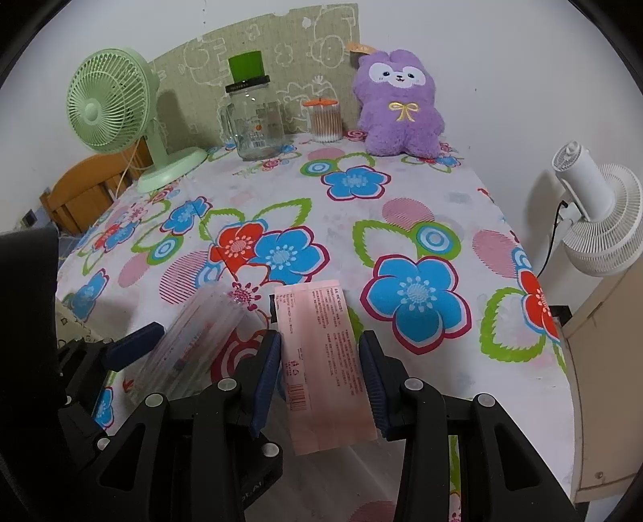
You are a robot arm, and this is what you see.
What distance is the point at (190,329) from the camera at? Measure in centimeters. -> 14.5 centimeters.
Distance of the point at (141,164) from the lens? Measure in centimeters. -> 48.5 centimeters.
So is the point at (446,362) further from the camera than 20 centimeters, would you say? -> No.
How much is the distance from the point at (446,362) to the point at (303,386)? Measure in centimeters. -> 8.8 centimeters.
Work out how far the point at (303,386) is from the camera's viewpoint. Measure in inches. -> 4.2 inches.
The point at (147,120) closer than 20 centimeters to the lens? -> No.
